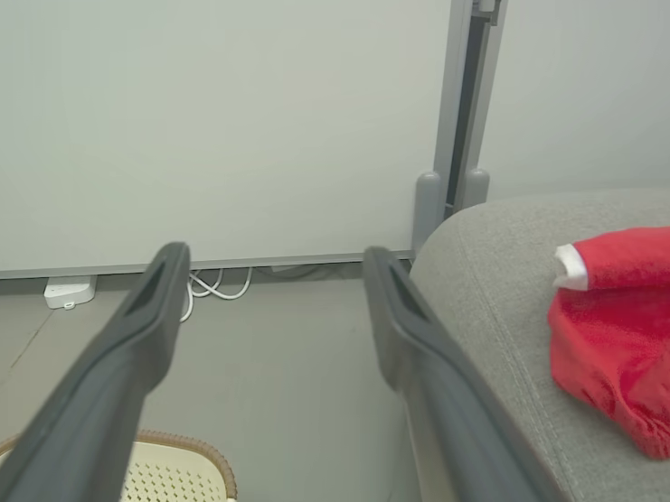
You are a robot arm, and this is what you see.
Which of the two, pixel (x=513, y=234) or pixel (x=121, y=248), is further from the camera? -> Pixel (x=121, y=248), by depth.
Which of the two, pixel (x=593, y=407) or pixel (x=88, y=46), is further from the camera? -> Pixel (x=88, y=46), by depth.
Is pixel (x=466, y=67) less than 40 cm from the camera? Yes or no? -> no
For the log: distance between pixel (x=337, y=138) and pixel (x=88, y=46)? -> That's roughly 40.3 cm.
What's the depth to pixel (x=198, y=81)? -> The camera is 64.3 cm from pixel (x=198, y=81).
